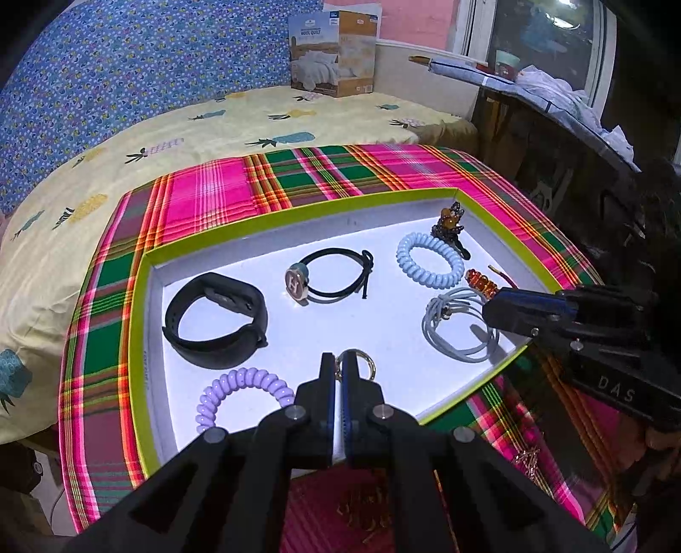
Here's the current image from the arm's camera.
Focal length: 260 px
Q: For this image, determine the depth of the spot at (270, 350). Report lengths in inches. Answer in a sentence.
A: Seen from the camera, the spot at (270, 350) lies at a depth of 5.6 in.
Q: Between the spot at (320, 76) and the spot at (127, 243), what's closest to the camera? Answer in a sentence.
A: Depth-wise, of the spot at (320, 76) and the spot at (127, 243), the nearer is the spot at (127, 243).
Q: Roughly how far is the spot at (270, 350) from the spot at (410, 441) in the actual scene? Report lengths in inches. Answer in a sentence.
A: A straight line from the spot at (270, 350) to the spot at (410, 441) would be 3.8 in long.
Q: What depth does the camera see the spot at (364, 452) at? Report lengths in inches. Answer in a sentence.
A: The spot at (364, 452) sits 2.6 in from the camera.
